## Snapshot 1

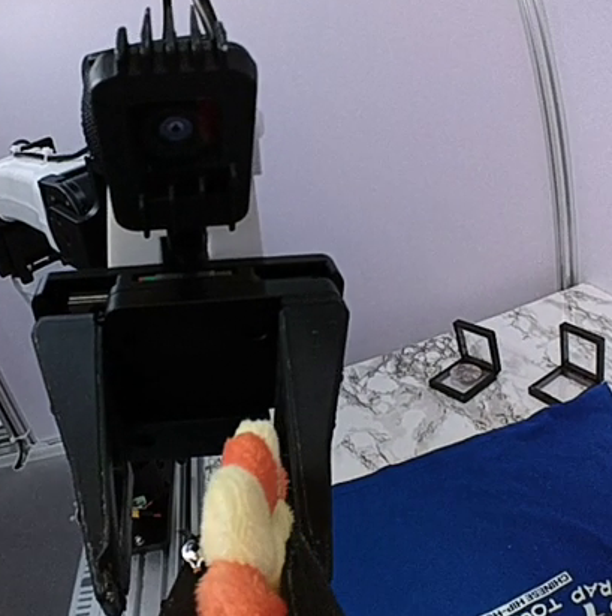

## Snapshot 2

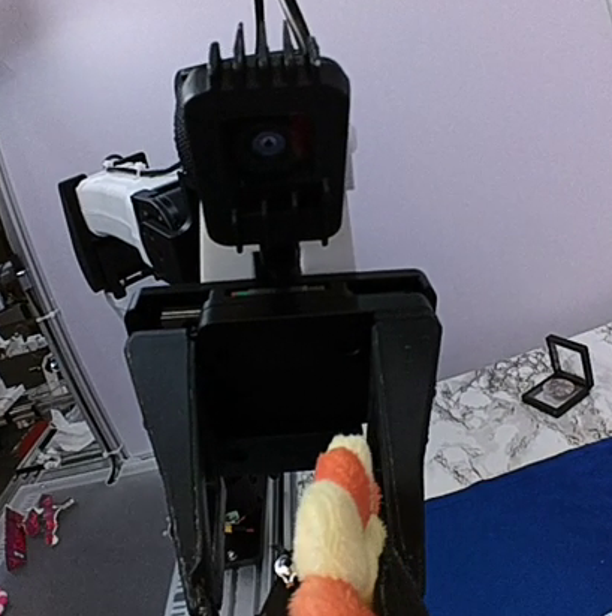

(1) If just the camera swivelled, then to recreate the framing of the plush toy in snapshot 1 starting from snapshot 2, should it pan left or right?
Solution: Right
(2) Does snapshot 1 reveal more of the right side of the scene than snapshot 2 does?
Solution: Yes
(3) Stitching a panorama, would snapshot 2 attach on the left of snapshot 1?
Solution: Yes
